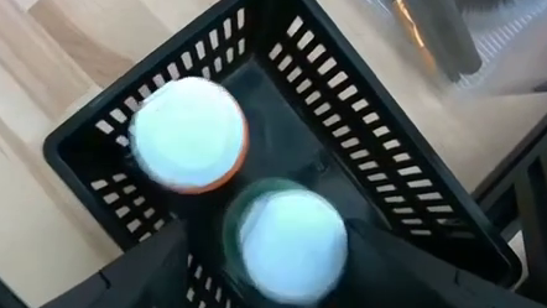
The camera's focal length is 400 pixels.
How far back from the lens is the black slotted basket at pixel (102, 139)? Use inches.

5.9 inches.

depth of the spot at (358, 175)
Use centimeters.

20.7 centimeters.

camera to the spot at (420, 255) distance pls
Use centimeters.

8.8 centimeters.

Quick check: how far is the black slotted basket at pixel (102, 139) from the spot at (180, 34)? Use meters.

0.050 meters.

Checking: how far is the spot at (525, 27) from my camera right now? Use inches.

9.0 inches.

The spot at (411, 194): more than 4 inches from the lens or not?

Yes.

